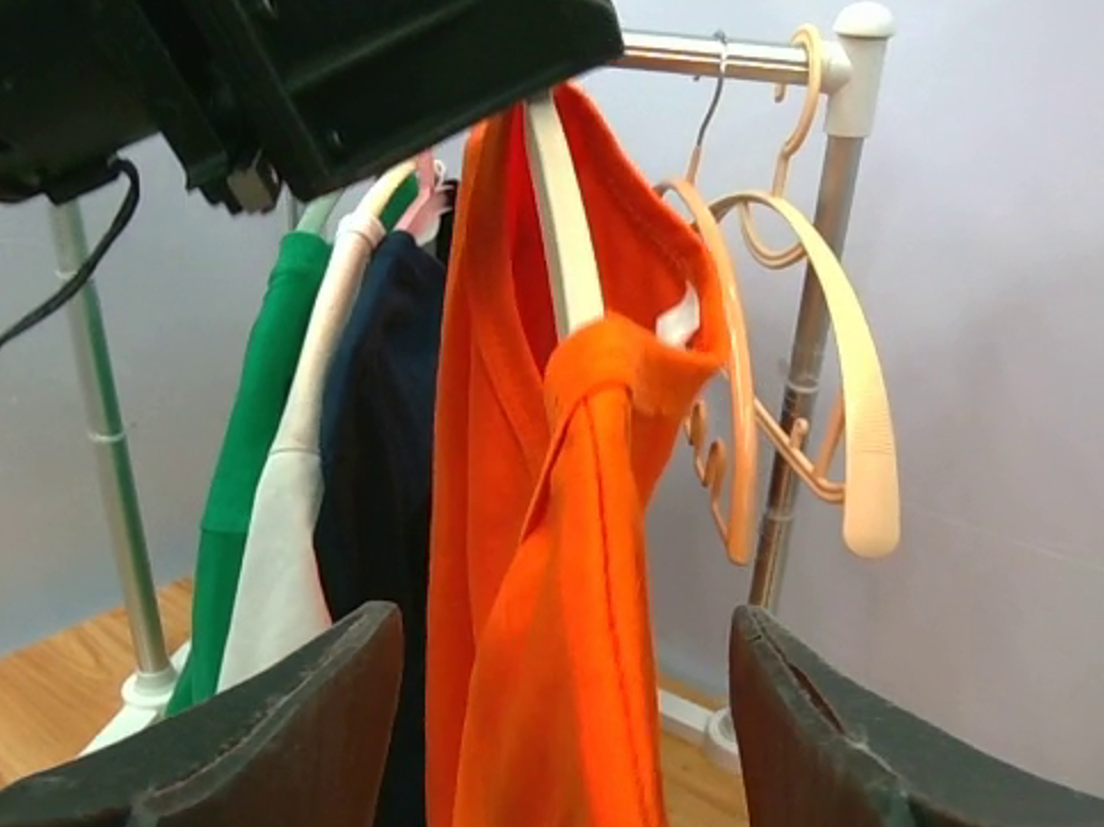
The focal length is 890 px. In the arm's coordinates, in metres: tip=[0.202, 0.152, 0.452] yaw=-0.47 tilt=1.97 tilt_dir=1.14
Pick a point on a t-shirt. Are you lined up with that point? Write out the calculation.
T-shirt: pixel (371, 538)
Spot straight below the gripper: (563, 627)
Error right in the image ≈ -0.085 m
Error up in the image ≈ 0.226 m
Image right, in the arm's axes = (cos(yaw), sin(yaw)) = (cos(-0.47), sin(-0.47)) = (0.892, -0.453)
Image up, in the arm's axes = (-sin(yaw), cos(yaw)) = (0.453, 0.892)
Move = error right × image right + error up × image up = -0.085 × (0.892, -0.453) + 0.226 × (0.453, 0.892) = (0.027, 0.240) m
Goal = tip + move = (0.202, 0.152) + (0.027, 0.240) = (0.229, 0.392) m
Distance to move = √(0.027² + 0.240²) = 0.242 m
Lined up (within 0.02 m)? 0.242 ≥ 0.02, so no
